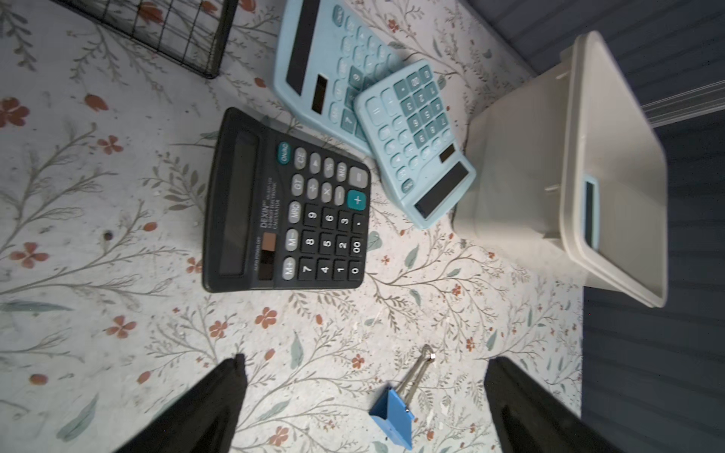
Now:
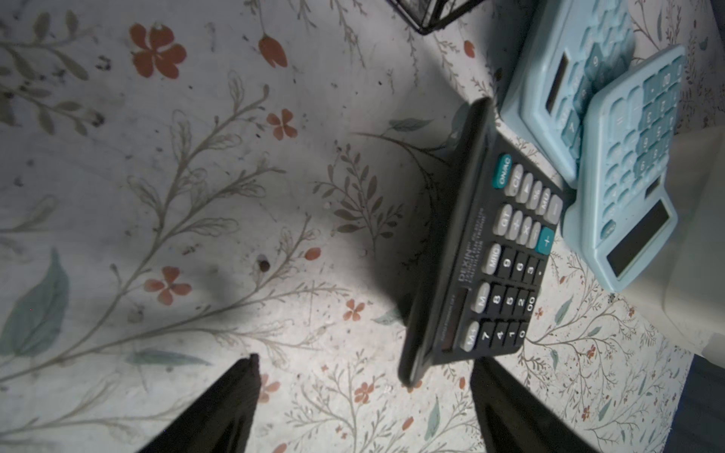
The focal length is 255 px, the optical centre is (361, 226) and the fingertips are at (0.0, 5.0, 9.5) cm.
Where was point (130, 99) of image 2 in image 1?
out of view
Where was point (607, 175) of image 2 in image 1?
[385, 147]
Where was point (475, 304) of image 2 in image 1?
[285, 244]
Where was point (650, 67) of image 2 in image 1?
[397, 75]
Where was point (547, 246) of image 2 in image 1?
[359, 204]
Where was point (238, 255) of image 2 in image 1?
[86, 231]
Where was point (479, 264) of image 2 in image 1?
[282, 216]
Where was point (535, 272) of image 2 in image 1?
[352, 223]
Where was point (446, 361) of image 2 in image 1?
[264, 287]
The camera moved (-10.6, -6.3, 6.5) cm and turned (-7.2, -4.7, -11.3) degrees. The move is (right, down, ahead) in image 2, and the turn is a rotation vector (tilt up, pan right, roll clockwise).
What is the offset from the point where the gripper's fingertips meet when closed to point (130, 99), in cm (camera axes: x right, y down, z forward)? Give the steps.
Same point in image 1: out of view, so can't triangulate
Depth ≈ 8.7 cm
Right of the camera ≈ -7.9 cm
Down from the camera ≈ -4.1 cm
Offset = (right, down, depth) - fingertips = (-7.9, -4.1, 8.7) - (0.0, 5.0, 9.5) = (-7.9, -9.1, -0.8) cm
Would closing now pinch that exact spot? no
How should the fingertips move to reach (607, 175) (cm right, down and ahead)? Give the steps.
Same point in image 1: (385, 147)
Lens distortion: small
With the camera's turn undone = (385, 147) rotated by (7.2, 4.7, 11.3) degrees = (427, 118)
Shift in x = 427 - 607 = -180 px
Pixels from centre = 427 - 361 = 66 px
Depth = (focal length * move right - pixels from centre * move ahead) / shift = (255 * (-10.6) - 66 * 6.5) / (-180) = (-2703 - 429) / (-180) = -3132 / (-180) = 17.4 cm
Right of the camera ≈ 16.9 cm
Down from the camera ≈ -3.3 cm
Offset = (right, down, depth) - fingertips = (16.9, -3.3, 17.4) - (0.0, 5.0, 9.5) = (16.9, -8.3, 7.9) cm
Would closing now pinch that exact spot? no
